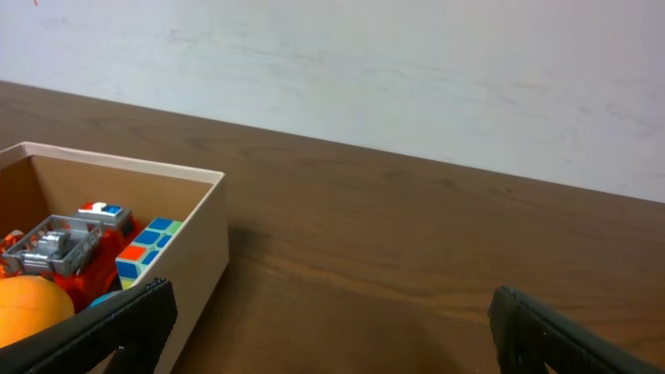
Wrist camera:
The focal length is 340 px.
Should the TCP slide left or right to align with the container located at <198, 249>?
left
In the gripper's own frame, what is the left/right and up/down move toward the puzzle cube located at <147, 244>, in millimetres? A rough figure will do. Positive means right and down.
-145, 81
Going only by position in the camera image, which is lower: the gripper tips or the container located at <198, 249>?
the gripper tips
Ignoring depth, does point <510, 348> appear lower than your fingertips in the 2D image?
yes
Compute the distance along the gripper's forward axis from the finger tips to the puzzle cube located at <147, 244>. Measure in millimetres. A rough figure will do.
148
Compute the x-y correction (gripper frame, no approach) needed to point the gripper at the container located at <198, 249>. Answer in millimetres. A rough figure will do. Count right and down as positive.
-101, 80
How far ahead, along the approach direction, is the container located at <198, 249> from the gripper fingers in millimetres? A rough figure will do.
141
